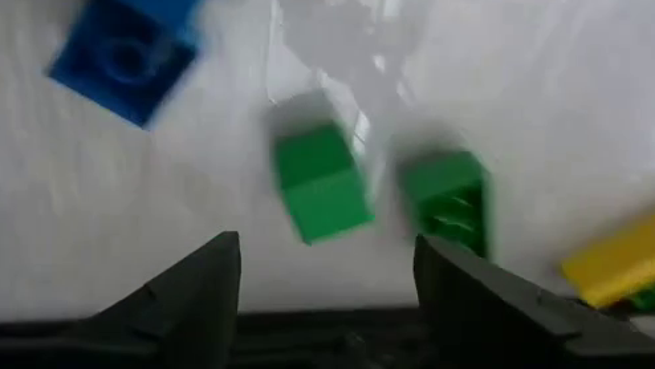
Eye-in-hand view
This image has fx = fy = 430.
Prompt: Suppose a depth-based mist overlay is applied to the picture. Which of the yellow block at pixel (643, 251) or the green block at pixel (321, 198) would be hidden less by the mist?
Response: the green block

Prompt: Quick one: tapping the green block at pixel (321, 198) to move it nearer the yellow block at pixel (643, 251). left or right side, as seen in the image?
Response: left

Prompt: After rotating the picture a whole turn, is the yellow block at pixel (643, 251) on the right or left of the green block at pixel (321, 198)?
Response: right

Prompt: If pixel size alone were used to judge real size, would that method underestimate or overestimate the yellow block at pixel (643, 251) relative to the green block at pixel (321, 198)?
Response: underestimate

